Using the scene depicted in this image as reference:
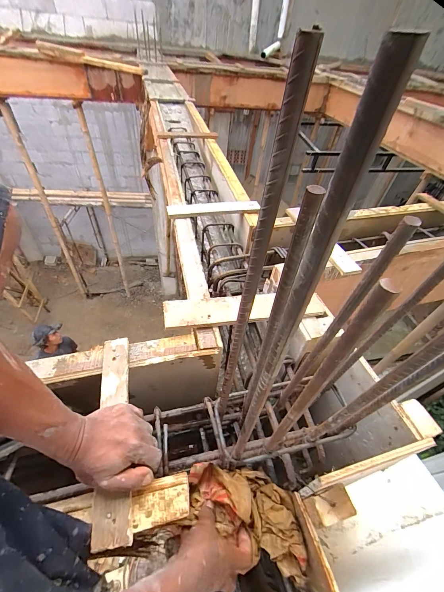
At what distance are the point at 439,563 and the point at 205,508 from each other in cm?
65.5

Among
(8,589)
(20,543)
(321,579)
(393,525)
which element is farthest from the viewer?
(393,525)

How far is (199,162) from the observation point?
4.066 feet

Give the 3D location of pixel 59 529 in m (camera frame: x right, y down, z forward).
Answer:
(-0.189, 0.271, 0.306)

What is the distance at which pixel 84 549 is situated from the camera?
30.9 cm

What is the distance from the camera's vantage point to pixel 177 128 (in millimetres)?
1506

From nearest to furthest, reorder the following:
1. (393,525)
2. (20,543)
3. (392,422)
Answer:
(20,543) → (392,422) → (393,525)

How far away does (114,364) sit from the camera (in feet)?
1.493

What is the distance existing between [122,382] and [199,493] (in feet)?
0.746

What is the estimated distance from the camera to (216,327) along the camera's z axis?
0.536 meters

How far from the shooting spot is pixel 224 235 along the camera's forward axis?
3.441ft

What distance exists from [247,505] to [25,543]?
288mm

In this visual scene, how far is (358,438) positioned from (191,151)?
136.9 cm

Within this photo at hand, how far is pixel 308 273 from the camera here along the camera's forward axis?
143mm

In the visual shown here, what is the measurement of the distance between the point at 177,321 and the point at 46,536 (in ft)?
1.101

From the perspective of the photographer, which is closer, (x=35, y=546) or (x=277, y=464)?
(x=35, y=546)

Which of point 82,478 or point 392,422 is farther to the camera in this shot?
point 392,422

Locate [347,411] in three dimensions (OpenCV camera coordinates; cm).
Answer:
(16.4, 15.1, 34.4)

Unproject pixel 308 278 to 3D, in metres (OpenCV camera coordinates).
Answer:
(0.047, -0.010, 0.145)

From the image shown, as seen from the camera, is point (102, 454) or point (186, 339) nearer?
point (102, 454)

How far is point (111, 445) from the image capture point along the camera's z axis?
336 mm

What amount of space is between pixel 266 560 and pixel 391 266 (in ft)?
2.616

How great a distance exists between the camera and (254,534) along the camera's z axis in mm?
423
